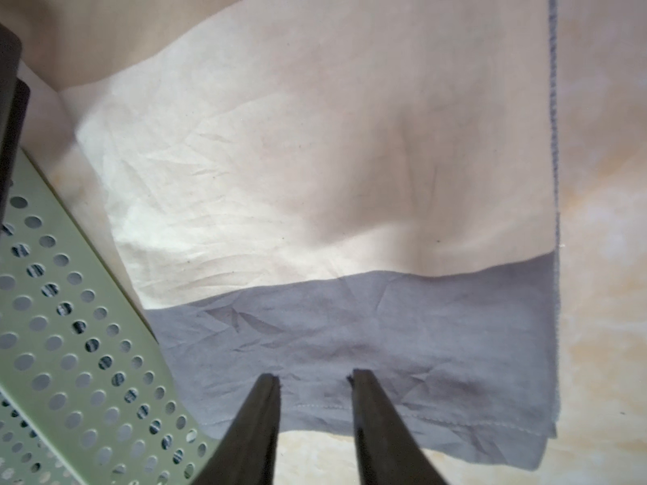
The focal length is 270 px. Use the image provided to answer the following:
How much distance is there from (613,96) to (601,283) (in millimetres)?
66

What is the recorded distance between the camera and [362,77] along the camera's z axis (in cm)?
10.8

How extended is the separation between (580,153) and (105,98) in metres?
0.21

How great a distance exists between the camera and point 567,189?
106 mm

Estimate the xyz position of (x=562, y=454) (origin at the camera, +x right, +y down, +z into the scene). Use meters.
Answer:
(0.125, 0.103, 0.150)

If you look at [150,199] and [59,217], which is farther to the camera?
[59,217]

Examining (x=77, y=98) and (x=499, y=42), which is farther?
(x=77, y=98)

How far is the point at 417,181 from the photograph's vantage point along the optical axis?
0.12 m

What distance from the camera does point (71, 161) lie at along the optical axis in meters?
0.17

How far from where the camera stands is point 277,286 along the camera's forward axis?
146 mm

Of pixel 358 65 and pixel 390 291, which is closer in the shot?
pixel 358 65

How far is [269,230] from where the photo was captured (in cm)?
13.4

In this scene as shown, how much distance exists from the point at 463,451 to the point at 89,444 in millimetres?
239

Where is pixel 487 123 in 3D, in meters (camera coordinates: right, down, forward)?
(0.060, -0.041, 0.104)

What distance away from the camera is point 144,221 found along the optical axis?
15.3cm

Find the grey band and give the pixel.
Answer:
(384, 336)

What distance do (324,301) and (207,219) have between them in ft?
0.24

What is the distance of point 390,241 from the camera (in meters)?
0.13
